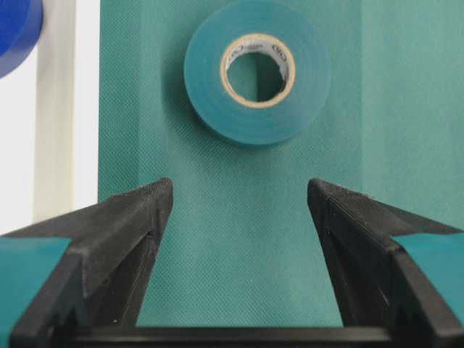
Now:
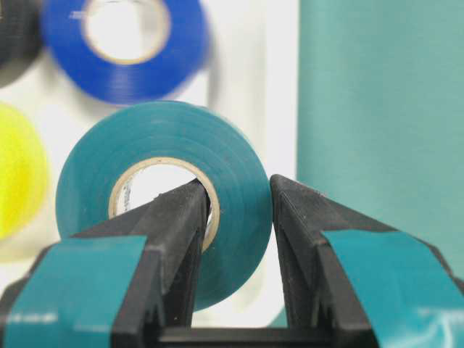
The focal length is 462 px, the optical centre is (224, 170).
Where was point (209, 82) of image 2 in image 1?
[37, 55]
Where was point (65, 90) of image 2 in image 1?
out of view
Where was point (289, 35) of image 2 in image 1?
out of view
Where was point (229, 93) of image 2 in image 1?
[57, 65]
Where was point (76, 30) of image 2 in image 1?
out of view
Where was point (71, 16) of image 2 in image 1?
out of view
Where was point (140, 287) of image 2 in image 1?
on the gripper
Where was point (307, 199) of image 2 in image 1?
on the gripper
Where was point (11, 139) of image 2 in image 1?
out of view
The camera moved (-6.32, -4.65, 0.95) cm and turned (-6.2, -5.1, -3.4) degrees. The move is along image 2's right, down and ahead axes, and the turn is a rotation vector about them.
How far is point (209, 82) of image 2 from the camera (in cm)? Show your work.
In image 1: (37, 55)
Lens distortion: small
Without the rotation = (37, 55) rotated by (6.2, 5.1, 3.4) degrees = (86, -5)
Parallax in x = 86 - 209 = -123 px
Pixels from centre = 86 - 224 = -138 px
Depth = (focal length · move right - pixels from centre · move ahead) / parallax = (462 · (-6.32) - (-138) · 0.95) / (-123) = (-2919.84 - (-131.1)) / (-123) = -2788.74 / (-123) = 22.7 cm
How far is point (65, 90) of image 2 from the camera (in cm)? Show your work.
In image 1: out of view, so can't triangulate
Depth ≈ 23.1 cm
